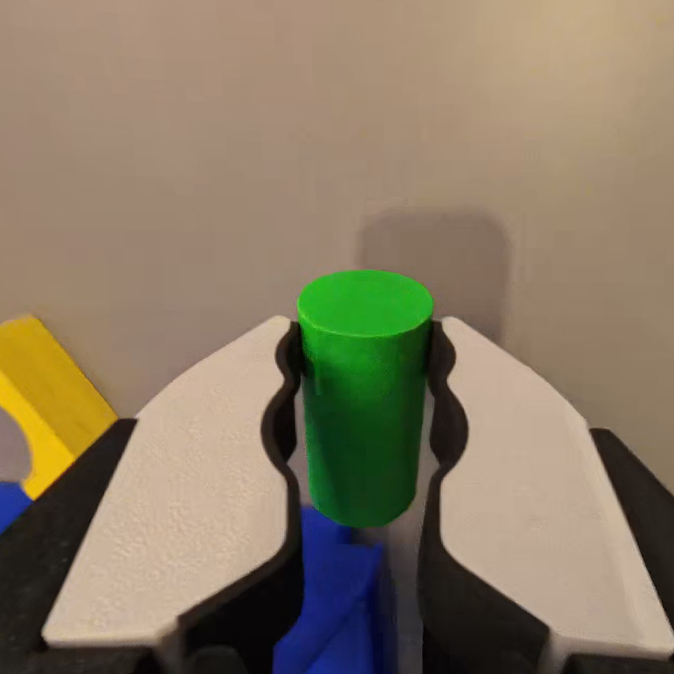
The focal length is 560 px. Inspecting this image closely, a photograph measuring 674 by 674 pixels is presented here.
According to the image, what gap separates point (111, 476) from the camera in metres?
0.084

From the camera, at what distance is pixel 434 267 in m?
0.186

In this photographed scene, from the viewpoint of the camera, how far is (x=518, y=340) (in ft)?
0.610

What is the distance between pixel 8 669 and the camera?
5.9cm

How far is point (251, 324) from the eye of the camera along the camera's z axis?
21.0 centimetres

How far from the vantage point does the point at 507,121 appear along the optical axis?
16.6 cm

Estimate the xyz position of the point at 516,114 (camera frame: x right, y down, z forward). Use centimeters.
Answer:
(5.4, -6.5, 16.5)

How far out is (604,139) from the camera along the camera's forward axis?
6.32 inches

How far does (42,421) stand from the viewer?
0.206m

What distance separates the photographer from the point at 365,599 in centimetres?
17.1
